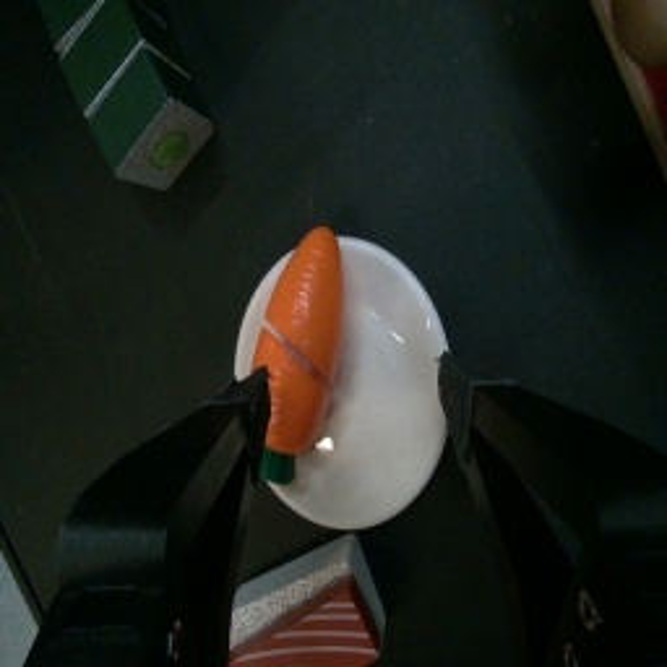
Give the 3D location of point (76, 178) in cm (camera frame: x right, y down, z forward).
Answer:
(-19.0, -8.7, 30.1)

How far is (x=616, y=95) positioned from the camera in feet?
0.691

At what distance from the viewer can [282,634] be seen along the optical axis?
9.04 inches

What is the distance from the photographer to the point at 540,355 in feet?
0.737

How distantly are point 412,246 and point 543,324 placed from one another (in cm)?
7.9

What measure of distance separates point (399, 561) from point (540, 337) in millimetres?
129

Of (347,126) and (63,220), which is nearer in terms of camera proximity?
(347,126)

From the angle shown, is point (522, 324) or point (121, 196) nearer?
point (522, 324)

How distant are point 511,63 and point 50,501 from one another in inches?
15.68

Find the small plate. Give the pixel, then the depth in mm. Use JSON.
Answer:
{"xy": [363, 392], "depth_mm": 240}

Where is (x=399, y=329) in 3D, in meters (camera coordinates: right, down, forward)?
(0.038, -0.002, 0.231)

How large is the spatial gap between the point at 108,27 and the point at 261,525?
0.802 ft

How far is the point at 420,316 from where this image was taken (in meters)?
0.225

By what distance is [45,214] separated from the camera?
30.9 cm

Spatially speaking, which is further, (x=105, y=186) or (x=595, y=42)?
(x=105, y=186)

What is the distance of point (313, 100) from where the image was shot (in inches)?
9.90

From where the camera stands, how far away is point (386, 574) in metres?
0.252

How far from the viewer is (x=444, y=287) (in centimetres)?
23.6

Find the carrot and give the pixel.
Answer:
[303,347]
